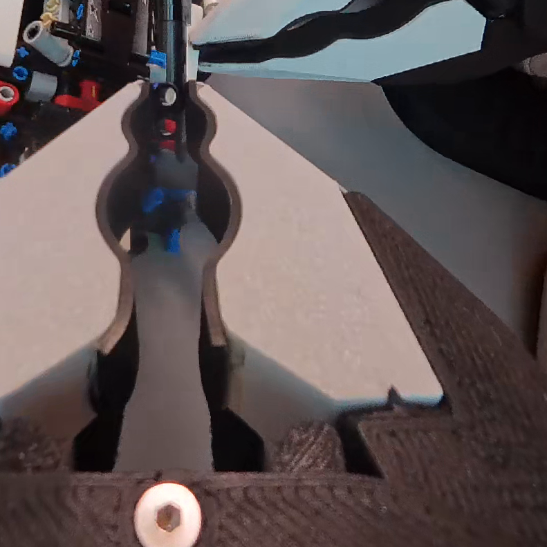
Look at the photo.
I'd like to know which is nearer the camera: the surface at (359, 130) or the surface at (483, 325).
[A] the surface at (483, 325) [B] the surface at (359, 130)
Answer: A
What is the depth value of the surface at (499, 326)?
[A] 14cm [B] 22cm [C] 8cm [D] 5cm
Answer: C
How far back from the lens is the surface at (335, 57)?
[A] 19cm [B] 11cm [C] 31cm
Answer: A
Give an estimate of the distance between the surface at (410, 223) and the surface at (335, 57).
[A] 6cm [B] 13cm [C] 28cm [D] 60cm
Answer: B
